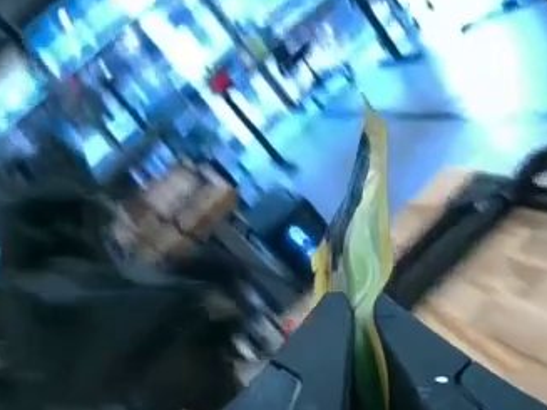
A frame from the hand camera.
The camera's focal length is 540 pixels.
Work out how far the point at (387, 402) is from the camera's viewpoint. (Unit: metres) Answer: About 0.08 metres.
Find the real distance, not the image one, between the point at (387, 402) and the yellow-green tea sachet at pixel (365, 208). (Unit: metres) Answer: About 0.04 metres.
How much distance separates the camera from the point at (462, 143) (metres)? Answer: About 2.81 metres.
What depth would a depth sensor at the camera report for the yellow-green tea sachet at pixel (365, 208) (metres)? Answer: About 0.11 metres.
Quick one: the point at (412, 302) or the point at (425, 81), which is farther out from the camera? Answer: The point at (425, 81).
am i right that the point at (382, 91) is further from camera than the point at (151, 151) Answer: Yes.
